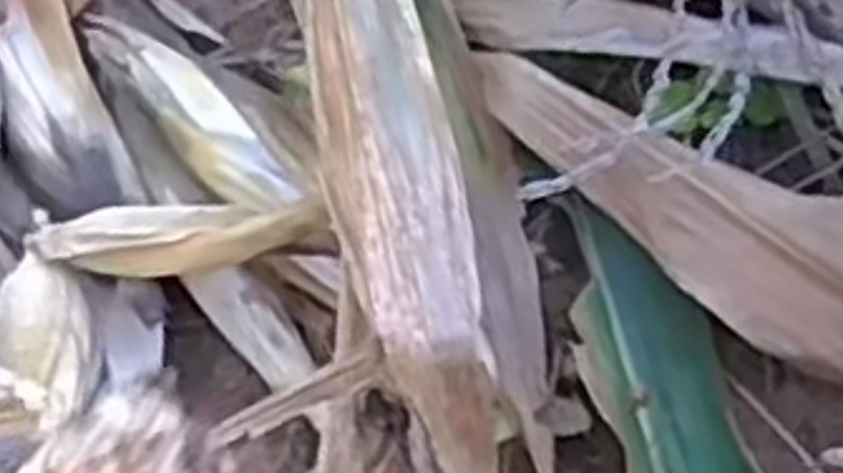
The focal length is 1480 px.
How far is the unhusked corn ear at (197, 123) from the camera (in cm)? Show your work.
Edges: (90, 15), (280, 205)
Actual size ≈ 14.2 cm
Size in pixels = sqrt((280 - 90)^2 + (205 - 15)^2) = 269 px
Depth = focal length * actual size / size in pixels = 1480 * 14.2 / 269 = 78.1 cm
